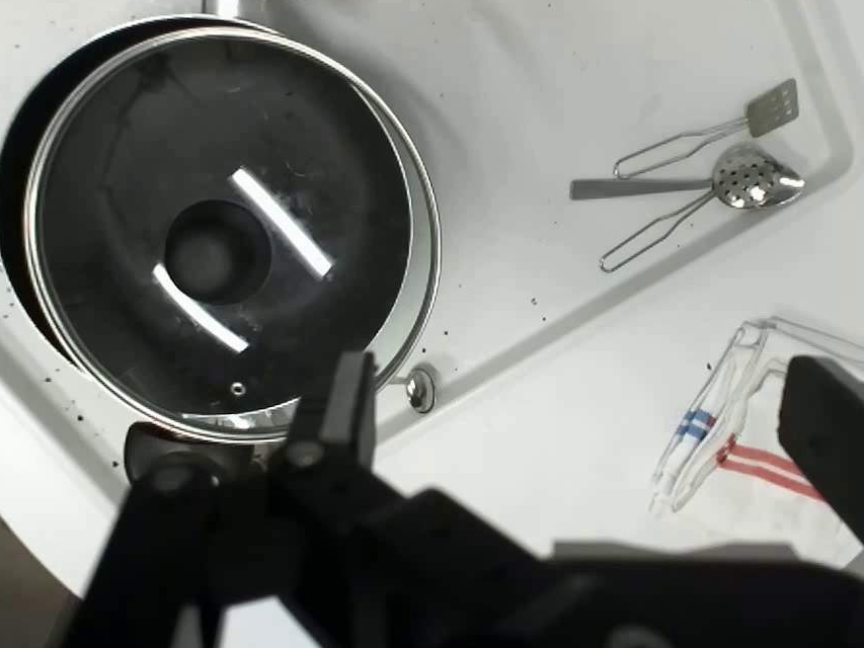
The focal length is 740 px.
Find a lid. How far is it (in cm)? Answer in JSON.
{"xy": [220, 210], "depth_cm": 39.0}
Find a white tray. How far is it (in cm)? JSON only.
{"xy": [553, 48], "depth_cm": 52.8}
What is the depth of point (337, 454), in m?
0.12
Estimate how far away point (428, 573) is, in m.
0.09
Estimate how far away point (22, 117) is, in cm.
43.3
